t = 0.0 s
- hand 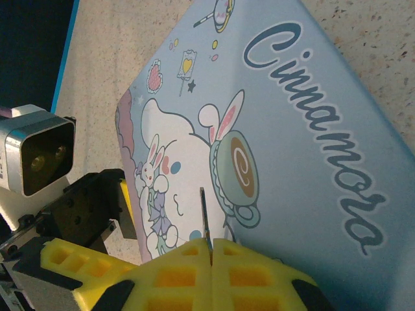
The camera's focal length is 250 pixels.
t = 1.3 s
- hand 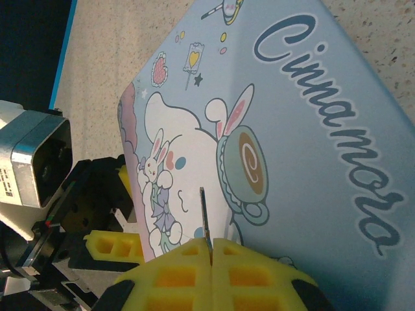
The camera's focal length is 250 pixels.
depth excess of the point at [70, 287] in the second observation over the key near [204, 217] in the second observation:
5.3 cm
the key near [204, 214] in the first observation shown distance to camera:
10.7 cm
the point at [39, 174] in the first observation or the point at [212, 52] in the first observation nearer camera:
The point at [212, 52] in the first observation
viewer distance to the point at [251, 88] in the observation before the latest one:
9.7 cm
